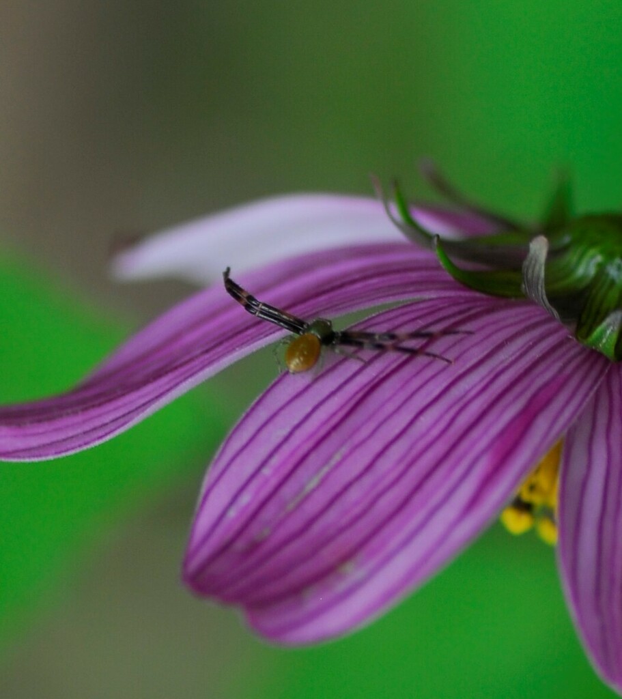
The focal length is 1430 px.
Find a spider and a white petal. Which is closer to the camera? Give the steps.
Spider: pixel (325, 332), depth ≈ 9.8 cm
White petal: pixel (255, 235), depth ≈ 13.0 cm
Compare the depths: 9.8 < 13.0
Closer to the camera: spider
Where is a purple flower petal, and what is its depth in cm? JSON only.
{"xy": [384, 465], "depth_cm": 9.2}
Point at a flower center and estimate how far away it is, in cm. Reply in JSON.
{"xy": [536, 500], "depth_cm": 11.6}
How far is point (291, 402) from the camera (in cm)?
9.6
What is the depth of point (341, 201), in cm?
12.3
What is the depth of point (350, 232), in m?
0.13
